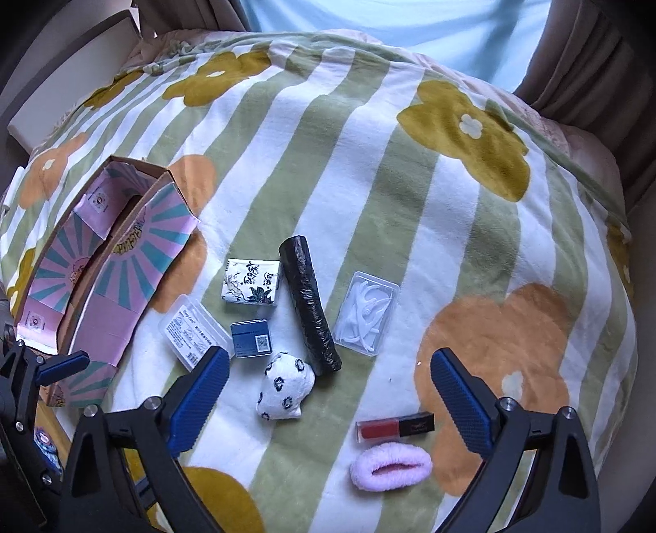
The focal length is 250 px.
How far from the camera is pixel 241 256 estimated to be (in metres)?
0.288

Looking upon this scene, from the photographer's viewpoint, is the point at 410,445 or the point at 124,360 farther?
the point at 124,360

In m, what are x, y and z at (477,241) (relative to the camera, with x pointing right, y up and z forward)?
(0.184, 0.046, 0.266)

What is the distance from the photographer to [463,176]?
279 mm

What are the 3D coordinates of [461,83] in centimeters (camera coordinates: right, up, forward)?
(29.4, 42.8, 36.5)

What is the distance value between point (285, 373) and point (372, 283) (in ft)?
0.436

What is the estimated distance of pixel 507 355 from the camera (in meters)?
0.236

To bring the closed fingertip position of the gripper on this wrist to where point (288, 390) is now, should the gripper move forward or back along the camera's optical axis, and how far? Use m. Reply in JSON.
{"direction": "forward", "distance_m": 0.084}

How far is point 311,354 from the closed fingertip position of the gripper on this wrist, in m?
0.118

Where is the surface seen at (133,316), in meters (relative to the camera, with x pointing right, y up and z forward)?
(-0.238, -0.046, 0.237)

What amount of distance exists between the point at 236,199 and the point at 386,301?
233 millimetres

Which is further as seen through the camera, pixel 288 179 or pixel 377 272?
pixel 288 179

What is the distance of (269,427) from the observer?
22.5 cm

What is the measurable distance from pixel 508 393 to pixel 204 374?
31.4 centimetres

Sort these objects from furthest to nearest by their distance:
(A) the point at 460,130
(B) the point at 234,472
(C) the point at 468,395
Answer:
1. (A) the point at 460,130
2. (B) the point at 234,472
3. (C) the point at 468,395

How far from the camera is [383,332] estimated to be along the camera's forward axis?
26.1cm

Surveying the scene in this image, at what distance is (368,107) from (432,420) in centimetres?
43.7

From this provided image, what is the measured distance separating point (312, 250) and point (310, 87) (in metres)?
0.326

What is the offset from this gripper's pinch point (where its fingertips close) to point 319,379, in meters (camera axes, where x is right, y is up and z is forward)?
(-0.010, -0.068, 0.117)

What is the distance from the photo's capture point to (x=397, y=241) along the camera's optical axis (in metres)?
0.284

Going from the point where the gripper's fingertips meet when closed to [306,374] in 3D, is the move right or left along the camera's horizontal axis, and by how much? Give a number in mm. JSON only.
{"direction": "left", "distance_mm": 21}

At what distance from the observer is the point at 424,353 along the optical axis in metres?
0.252

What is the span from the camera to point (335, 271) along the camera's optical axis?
28.1 centimetres

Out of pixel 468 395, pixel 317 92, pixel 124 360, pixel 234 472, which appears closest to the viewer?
pixel 468 395

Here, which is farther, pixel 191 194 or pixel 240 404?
pixel 191 194

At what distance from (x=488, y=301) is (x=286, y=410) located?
0.257 meters

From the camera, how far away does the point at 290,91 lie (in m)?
0.336
